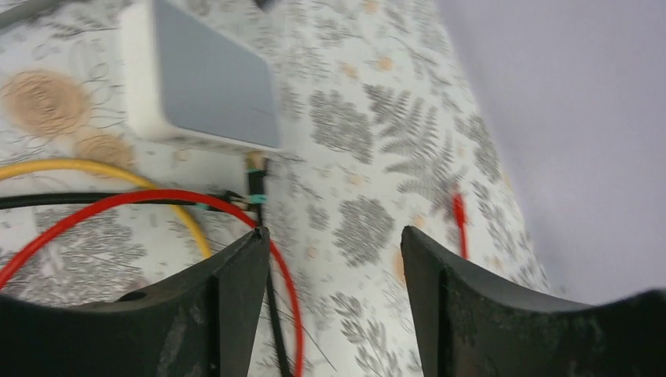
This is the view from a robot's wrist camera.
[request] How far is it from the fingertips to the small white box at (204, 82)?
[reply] 4.2 in
